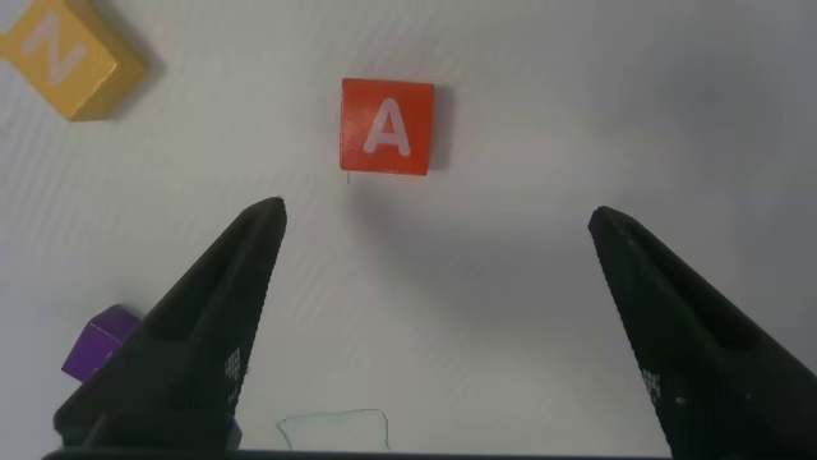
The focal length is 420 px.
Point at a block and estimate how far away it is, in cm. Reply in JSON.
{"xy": [387, 109], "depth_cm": 13.4}
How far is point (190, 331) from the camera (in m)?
0.080
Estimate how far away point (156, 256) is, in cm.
16.9
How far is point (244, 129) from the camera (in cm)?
15.3
